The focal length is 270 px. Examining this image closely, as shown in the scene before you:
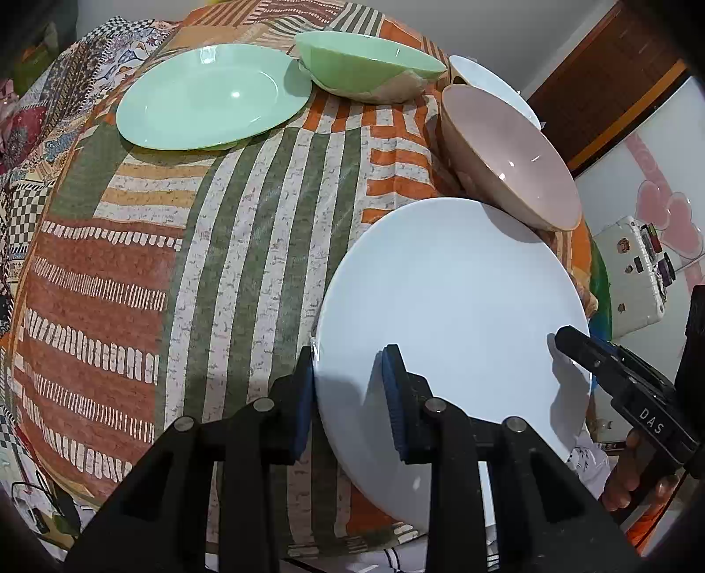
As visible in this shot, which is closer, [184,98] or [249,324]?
[249,324]

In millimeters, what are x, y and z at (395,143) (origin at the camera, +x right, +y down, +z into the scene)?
(29, -97, 168)

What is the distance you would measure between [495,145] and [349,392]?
250mm

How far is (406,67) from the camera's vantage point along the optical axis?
0.148m

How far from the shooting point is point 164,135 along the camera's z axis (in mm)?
145

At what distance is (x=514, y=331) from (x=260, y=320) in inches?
6.01

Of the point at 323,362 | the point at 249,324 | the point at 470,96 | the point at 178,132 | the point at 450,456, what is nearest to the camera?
the point at 450,456

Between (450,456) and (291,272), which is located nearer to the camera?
(450,456)

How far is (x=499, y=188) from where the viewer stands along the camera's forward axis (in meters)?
0.144

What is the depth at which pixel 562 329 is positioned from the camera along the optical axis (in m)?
0.141

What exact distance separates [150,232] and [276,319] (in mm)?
96

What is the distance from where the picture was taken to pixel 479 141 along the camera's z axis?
0.679ft

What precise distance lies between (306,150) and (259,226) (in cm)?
6.5

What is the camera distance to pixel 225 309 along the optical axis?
0.131 metres

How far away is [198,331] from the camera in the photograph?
123 mm

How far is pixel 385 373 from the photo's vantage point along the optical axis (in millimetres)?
104

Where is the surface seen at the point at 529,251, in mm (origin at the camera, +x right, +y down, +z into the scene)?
(123, -23, 159)

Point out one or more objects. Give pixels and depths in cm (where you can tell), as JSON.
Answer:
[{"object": "wooden door", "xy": [617, 66]}, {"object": "dusty-pink bowl", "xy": [511, 154], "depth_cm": 21.1}, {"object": "flat mint-green plate", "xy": [211, 97], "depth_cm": 17.5}, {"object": "white bowl", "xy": [489, 83], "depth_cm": 26.7}, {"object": "mint-green bowl", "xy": [365, 66], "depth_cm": 15.0}]
